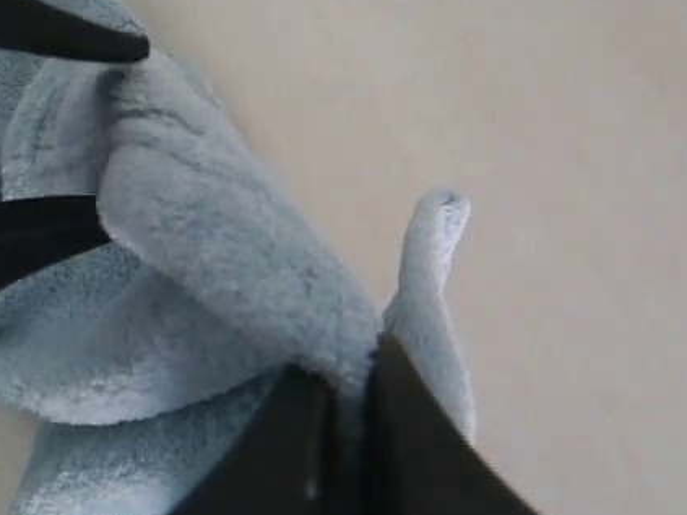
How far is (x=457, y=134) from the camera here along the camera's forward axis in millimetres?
400

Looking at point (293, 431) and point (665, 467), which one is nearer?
point (293, 431)

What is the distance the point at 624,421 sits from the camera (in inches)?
15.53

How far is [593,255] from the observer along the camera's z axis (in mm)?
404

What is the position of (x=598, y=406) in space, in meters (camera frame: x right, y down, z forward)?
(0.122, 0.071, 0.393)

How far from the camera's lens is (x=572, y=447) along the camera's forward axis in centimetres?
38.8

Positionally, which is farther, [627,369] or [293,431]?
[627,369]

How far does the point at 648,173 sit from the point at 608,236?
0.140ft

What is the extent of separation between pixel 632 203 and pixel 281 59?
19.4cm

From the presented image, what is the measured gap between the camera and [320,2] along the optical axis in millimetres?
398

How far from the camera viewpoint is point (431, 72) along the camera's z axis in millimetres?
402

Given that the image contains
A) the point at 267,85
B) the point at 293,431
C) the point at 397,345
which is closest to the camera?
the point at 293,431

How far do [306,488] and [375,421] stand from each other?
1.8 centimetres

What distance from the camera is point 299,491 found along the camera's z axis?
79mm

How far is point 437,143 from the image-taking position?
15.65 inches

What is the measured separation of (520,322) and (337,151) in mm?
122

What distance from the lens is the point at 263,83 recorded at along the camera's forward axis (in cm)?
38.7

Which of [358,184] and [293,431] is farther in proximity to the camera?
[358,184]

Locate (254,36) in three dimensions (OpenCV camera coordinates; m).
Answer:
(-0.044, -0.109, 0.389)

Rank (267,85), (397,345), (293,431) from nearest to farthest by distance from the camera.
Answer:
(293,431), (397,345), (267,85)

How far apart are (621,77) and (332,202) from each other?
17.3 centimetres

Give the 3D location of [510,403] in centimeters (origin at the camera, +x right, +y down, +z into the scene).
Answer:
(7.9, 6.8, 38.6)

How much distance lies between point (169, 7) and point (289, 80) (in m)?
0.07
